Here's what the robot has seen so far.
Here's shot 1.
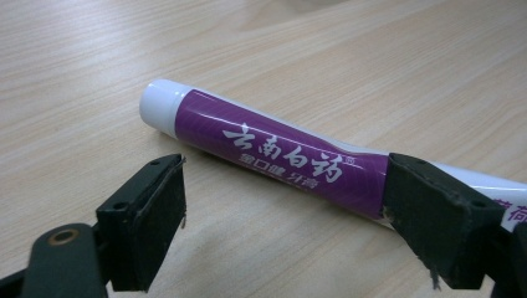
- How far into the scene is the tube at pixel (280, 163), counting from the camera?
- About 0.121 meters.
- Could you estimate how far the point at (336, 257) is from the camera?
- About 0.121 meters.
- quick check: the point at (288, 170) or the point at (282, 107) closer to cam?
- The point at (288, 170).
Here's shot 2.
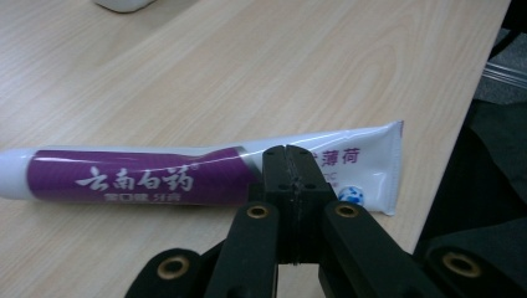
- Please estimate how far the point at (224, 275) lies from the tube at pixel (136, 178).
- About 0.088 meters.
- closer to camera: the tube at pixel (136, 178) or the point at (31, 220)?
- The tube at pixel (136, 178).
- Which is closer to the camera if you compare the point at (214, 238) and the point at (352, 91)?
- The point at (214, 238).
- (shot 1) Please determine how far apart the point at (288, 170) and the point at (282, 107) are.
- About 0.060 meters.
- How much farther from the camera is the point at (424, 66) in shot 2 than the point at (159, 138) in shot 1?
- 0.035 meters.
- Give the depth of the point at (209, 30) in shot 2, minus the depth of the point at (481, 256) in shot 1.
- 0.163 meters.
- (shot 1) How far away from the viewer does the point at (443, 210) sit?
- About 0.067 meters.
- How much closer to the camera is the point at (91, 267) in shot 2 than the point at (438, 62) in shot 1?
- 0.074 meters.
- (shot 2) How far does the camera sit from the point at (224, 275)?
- About 0.051 meters.
